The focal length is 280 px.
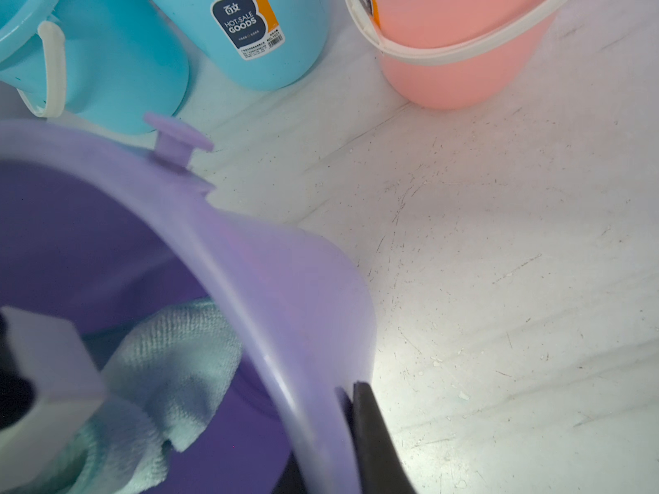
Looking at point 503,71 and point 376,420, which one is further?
point 503,71

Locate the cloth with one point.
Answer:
(172, 368)

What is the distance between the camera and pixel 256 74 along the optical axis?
0.357 meters

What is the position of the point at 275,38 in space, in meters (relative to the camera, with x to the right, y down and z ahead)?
(-0.061, -0.222, 0.315)

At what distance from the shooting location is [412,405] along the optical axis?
0.285m

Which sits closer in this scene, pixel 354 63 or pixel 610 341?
pixel 610 341

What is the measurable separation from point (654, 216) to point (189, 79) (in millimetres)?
602

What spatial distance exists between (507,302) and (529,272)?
0.036 metres

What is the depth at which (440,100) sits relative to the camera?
292 mm

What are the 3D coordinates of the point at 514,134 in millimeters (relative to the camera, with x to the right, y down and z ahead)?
(204, -115, 295)

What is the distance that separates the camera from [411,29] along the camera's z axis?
214mm

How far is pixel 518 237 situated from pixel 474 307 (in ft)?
0.266

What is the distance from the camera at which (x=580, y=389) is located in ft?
0.815

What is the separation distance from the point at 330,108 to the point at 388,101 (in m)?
0.075

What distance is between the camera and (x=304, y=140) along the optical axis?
1.194 ft

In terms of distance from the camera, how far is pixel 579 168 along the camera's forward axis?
273 millimetres

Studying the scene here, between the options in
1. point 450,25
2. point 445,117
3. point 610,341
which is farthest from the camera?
point 445,117

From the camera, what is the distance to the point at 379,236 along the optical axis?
0.318 metres
